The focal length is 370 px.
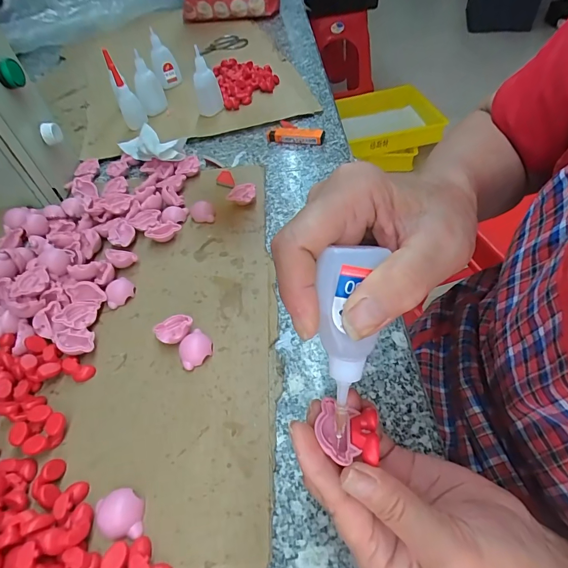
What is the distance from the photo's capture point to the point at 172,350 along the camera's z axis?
0.322m

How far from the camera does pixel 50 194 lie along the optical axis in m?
0.461

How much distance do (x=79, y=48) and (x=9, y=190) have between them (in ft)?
2.071

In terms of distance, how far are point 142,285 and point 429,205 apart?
0.968 ft

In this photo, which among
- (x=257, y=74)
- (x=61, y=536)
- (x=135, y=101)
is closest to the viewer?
(x=61, y=536)

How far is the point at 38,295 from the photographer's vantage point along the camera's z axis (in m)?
0.349

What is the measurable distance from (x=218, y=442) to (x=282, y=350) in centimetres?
8.7

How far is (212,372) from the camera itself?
30.5cm

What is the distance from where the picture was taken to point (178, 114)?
23.75 inches

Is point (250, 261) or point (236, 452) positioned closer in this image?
point (236, 452)

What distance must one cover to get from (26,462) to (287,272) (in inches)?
10.04

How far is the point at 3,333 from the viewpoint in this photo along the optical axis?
334 millimetres

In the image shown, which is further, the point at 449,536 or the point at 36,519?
the point at 36,519

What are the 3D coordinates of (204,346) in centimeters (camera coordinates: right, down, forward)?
(-6.7, 5.3, 31.3)

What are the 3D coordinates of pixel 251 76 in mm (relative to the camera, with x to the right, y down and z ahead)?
(-55, -349, 626)

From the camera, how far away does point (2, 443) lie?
0.947ft

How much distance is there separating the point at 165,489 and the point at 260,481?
66 mm

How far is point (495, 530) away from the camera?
17.1 cm

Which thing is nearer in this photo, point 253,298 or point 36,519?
point 36,519

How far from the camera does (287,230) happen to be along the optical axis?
0.518ft

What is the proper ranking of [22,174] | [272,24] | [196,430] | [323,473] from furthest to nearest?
[272,24]
[22,174]
[196,430]
[323,473]

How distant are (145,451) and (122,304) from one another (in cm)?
14.7

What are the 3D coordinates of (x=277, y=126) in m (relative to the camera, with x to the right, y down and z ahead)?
(-0.009, -0.234, 0.552)
